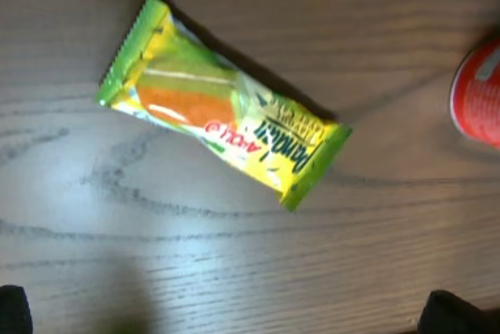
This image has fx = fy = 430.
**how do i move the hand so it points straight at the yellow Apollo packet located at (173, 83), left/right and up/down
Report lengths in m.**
0.023 m to the left, 0.015 m up

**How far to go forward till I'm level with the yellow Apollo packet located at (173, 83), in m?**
roughly 0.130 m

